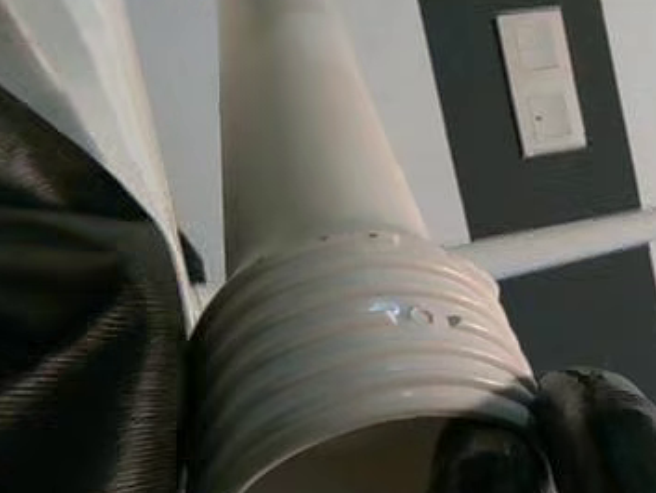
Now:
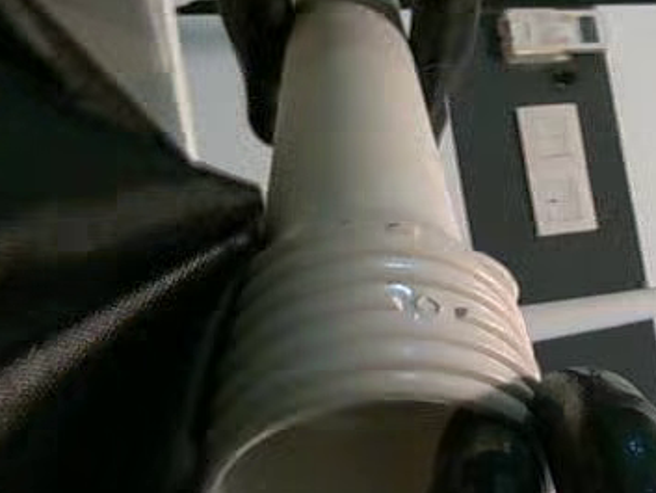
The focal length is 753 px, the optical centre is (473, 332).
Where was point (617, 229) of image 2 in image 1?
[608, 145]
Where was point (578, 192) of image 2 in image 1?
[566, 107]
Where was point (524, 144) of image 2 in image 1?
[507, 55]
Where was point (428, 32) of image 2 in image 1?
moved
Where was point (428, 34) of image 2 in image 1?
moved
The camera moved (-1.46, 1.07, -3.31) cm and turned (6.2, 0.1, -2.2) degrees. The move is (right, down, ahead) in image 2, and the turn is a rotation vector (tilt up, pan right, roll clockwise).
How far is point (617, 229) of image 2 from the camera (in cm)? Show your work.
Match in image 1: (608, 145)
Lens distortion: small
Without the rotation = (608, 145) rotated by (-6.2, -0.1, 2.2) degrees = (609, 235)
Shift in x = 609 − 617 = -8 px, too small to triangulate
Estimated depth ≈ 88.5 cm
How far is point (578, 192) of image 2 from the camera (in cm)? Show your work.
Match in image 1: (566, 107)
Lens distortion: small
Without the rotation = (566, 107) rotated by (-6.2, -0.1, 2.2) degrees = (569, 197)
Shift in x = 569 − 578 = -9 px, too small to triangulate
Estimated depth ≈ 87.5 cm
